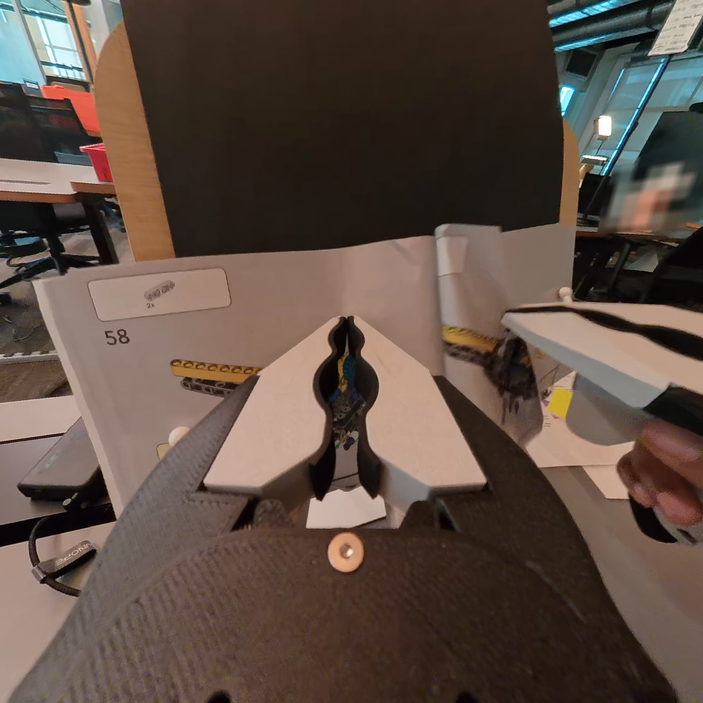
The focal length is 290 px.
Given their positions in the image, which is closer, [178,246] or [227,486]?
[227,486]

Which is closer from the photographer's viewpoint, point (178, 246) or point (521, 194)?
point (178, 246)

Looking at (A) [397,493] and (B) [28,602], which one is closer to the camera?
(A) [397,493]

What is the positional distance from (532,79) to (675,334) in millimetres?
207

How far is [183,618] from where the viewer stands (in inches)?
1.69

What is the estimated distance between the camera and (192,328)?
126mm

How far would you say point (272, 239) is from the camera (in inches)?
5.40

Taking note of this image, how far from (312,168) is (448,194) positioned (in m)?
0.087

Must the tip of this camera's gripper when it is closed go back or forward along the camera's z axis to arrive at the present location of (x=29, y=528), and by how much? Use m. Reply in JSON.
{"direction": "forward", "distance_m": 0.099}

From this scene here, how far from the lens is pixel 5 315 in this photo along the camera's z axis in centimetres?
161.7

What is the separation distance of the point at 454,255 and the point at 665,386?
0.099m

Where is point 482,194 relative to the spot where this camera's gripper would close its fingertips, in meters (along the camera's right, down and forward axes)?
(0.086, -0.088, 0.040)

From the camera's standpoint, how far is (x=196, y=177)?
0.122 m

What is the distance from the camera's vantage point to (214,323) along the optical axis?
126mm

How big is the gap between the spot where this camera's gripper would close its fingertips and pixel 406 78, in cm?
13.7

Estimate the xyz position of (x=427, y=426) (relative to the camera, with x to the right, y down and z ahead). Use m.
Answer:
(0.020, 0.020, 0.079)

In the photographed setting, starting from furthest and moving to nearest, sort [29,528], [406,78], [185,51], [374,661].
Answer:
[29,528]
[406,78]
[185,51]
[374,661]

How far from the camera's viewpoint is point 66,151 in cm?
245.2

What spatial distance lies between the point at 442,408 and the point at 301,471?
0.140ft

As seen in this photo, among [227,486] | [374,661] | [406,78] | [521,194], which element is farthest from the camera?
[521,194]

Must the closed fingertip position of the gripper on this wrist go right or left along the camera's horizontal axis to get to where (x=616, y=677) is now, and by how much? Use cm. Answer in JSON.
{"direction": "right", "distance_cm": 3.5}

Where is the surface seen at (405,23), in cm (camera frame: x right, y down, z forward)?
(2.9, -17.6, 15.8)

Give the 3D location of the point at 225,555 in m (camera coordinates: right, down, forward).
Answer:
(-0.021, 0.034, 0.050)

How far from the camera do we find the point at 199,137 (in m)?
0.121

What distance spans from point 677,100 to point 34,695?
801.2 centimetres

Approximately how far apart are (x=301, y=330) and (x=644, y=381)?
13.5 centimetres

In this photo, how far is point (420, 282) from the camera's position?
15.2cm
